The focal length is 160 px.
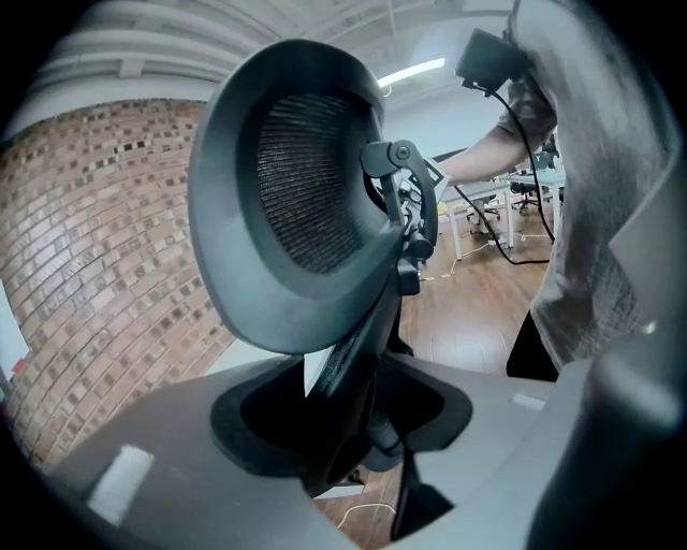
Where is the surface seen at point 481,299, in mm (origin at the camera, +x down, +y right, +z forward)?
(203, 1153, 1110)

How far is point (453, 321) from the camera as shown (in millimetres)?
1082

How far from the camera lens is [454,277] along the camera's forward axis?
1494mm

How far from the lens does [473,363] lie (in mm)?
752

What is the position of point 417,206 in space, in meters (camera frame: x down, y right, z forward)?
(-0.145, 0.155, 0.310)

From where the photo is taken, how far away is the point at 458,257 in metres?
1.69

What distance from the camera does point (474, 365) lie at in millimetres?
737

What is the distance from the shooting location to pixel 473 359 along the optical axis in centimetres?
77.3

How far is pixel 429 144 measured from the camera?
2.25 meters

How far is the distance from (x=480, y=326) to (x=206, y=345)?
1653mm

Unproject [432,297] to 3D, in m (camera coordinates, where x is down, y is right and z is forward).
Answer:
(0.212, 0.845, 1.432)

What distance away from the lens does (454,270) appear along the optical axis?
1591mm

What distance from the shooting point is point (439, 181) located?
0.25m

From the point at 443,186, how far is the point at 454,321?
3.899 ft
